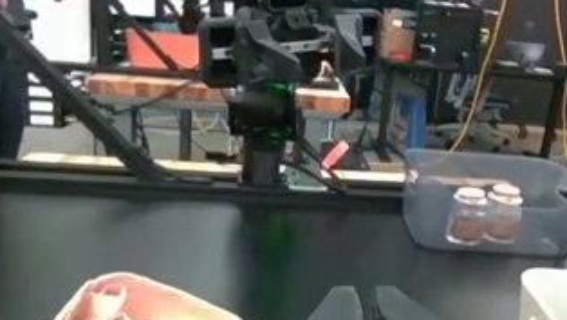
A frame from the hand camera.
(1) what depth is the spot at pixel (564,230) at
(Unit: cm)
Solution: ~62.3 centimetres
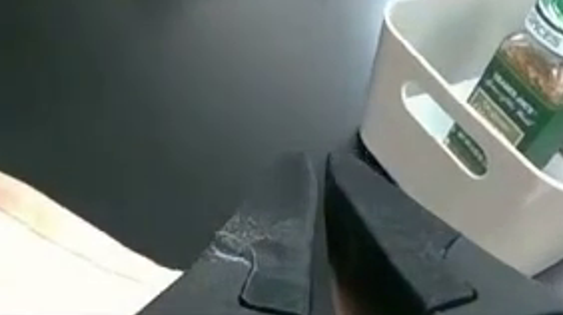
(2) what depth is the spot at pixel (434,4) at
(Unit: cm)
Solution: ~34.7 centimetres
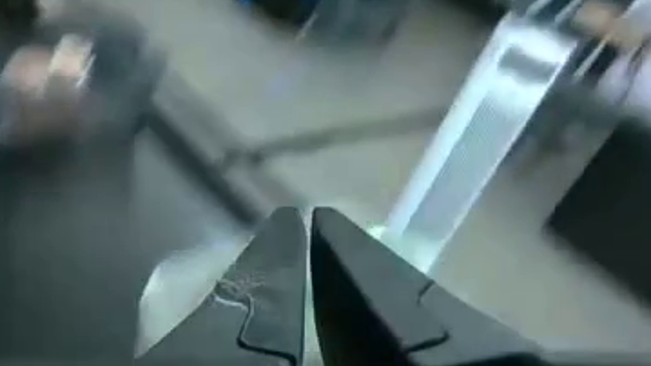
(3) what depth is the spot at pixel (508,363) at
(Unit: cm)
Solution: ~4.5 centimetres
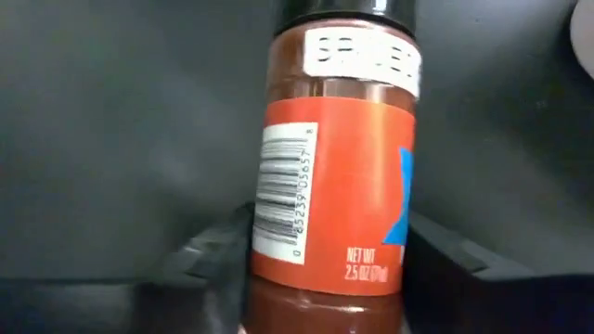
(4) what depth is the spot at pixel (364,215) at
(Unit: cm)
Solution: ~7.3 centimetres
